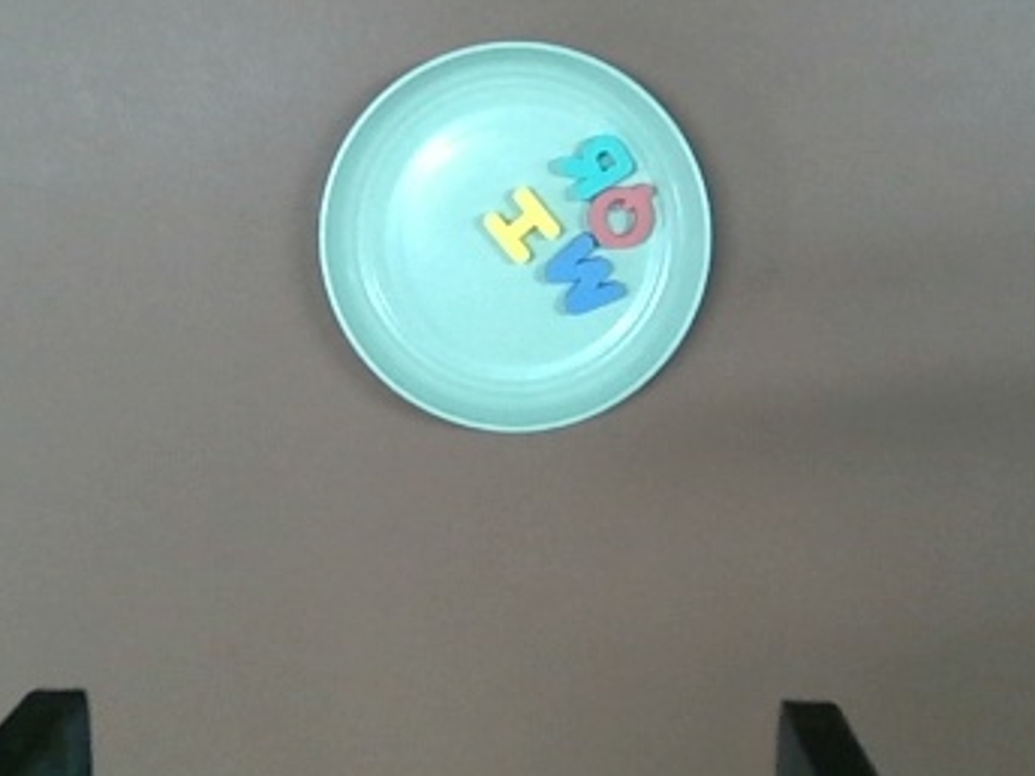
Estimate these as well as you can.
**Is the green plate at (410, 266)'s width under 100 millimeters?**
no

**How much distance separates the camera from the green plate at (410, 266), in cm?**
Seen from the camera, the green plate at (410, 266) lies at a depth of 61.8 centimeters.

